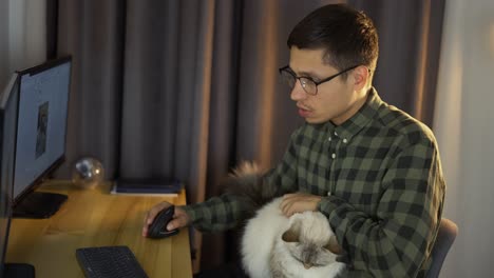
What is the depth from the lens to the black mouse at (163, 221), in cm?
174.9
